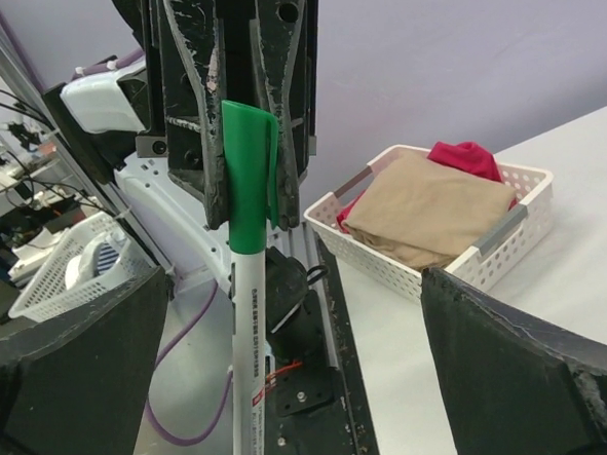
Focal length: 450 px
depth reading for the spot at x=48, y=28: 65.4 cm
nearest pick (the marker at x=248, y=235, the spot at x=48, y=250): the marker at x=248, y=235
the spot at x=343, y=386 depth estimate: 51.4 cm
